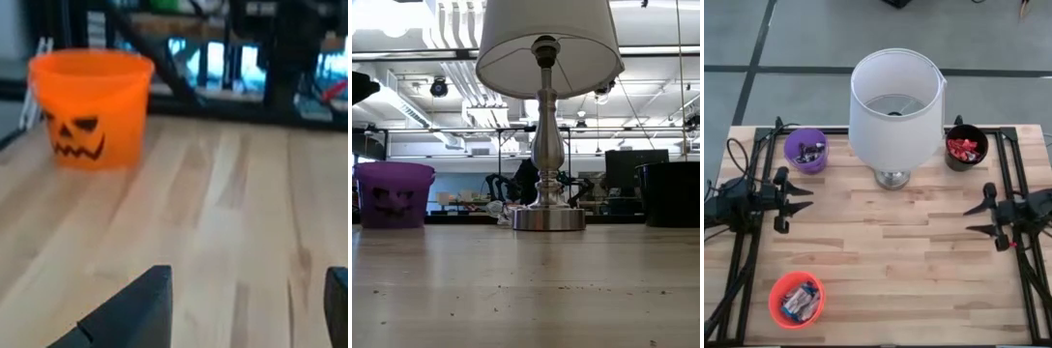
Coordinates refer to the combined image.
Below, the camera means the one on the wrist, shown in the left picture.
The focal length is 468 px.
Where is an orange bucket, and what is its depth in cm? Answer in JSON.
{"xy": [96, 110], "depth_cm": 52.1}
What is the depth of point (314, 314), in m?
0.360
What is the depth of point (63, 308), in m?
0.346
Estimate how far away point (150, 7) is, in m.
1.962
